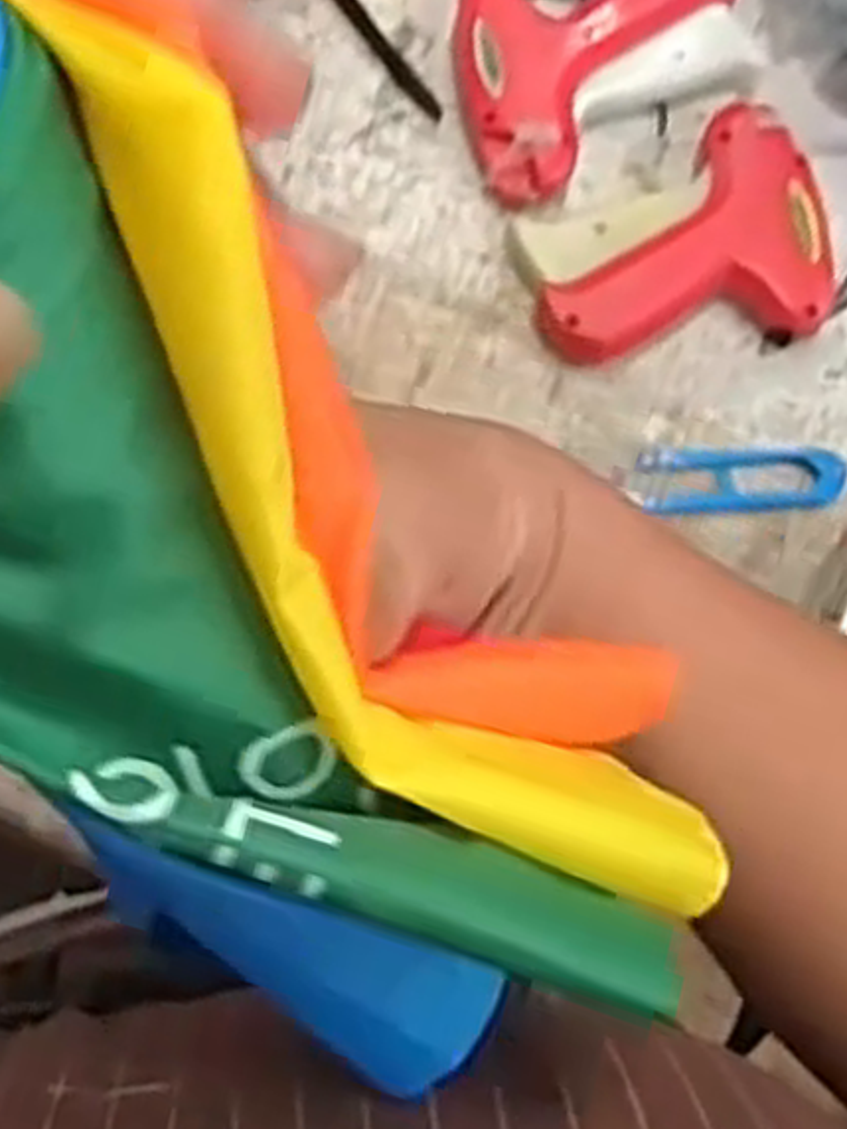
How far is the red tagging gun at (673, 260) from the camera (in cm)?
58.3
